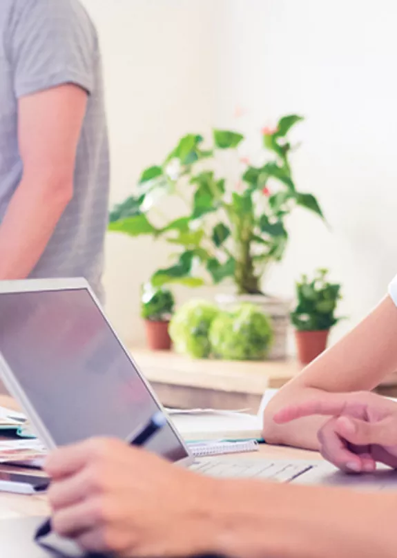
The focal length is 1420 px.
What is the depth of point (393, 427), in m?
2.053
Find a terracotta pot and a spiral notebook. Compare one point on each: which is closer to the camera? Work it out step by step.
Terracotta pot: pixel (311, 344), depth ≈ 335.6 cm
Spiral notebook: pixel (222, 447), depth ≈ 211.2 cm
Depths: 211.2 < 335.6
Closer to the camera: spiral notebook
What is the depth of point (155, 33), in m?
4.039
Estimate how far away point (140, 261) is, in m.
4.055
